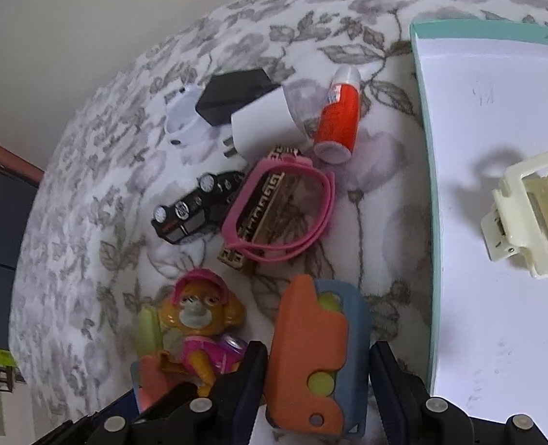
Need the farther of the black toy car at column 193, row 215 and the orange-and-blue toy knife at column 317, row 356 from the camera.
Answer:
The black toy car is deeper.
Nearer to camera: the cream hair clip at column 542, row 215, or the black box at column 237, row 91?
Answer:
That would be the cream hair clip.
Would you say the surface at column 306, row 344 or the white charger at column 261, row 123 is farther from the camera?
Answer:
I think the white charger at column 261, row 123.
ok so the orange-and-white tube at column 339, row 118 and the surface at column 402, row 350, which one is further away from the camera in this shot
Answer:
The orange-and-white tube at column 339, row 118 is the farther one.
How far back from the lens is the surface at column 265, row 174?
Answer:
The depth is 15.5 centimeters.
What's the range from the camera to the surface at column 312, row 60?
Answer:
It's about 22.6 centimeters away.
